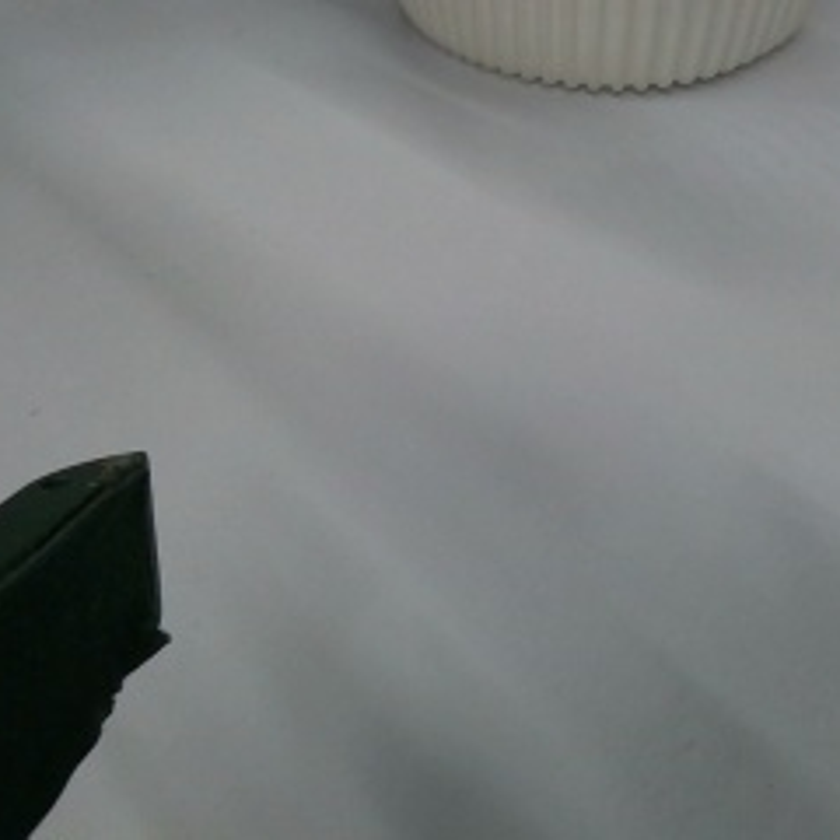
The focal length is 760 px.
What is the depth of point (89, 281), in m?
0.201
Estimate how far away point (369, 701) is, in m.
0.125
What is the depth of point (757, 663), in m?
0.123
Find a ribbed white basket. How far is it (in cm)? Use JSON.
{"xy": [614, 43], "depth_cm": 21.9}
